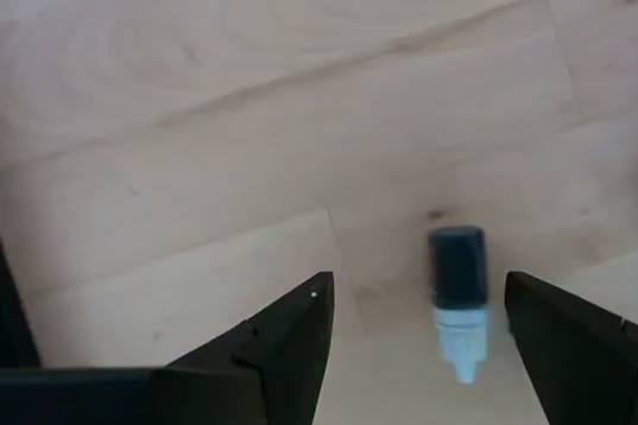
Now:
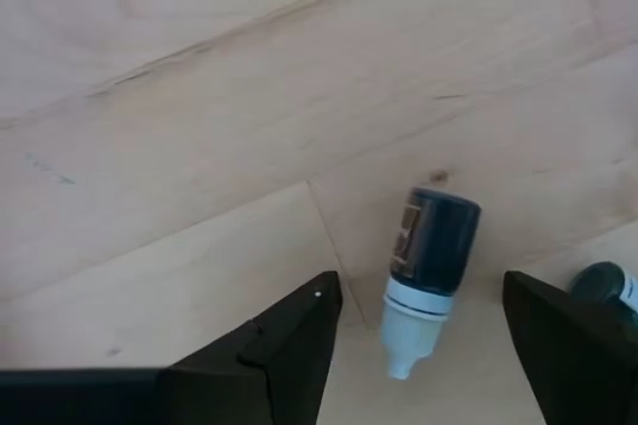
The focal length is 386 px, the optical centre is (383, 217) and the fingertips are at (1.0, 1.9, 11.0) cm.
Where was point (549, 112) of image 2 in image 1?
[531, 167]
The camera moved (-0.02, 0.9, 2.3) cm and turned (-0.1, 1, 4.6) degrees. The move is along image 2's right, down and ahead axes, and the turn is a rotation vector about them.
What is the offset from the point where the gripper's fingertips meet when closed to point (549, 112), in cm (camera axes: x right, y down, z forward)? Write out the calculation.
Same point in image 1: (531, 167)
Lens distortion: small
With the camera's turn undone = (531, 167) rotated by (0.1, -1, -4.6) degrees = (519, 155)
Shift in y = 155 - 112 = 43 px
Pixels from centre = 155 - 217 = -62 px
Depth = (focal length * move down - pixels from centre * move ahead) / shift = (386 * 0.9 - (-62) * 2.3) / 43 = (347.4 - (-142.6)) / 43 = 490 / 43 = 11.4 cm
Right of the camera = (x - centre x) * depth / focal length = (549 - 383) * 11.4 / 386 = 4.9 cm
Down from the camera = (y - centre y) * depth / focal length = (112 - 217) * 11.4 / 386 = -3.1 cm
Offset = (right, down, depth) - fingertips = (4.9, -3.1, 11.4) - (1.0, 1.9, 11.0) = (3.9, -5.0, 0.4) cm
Between the fingers? no
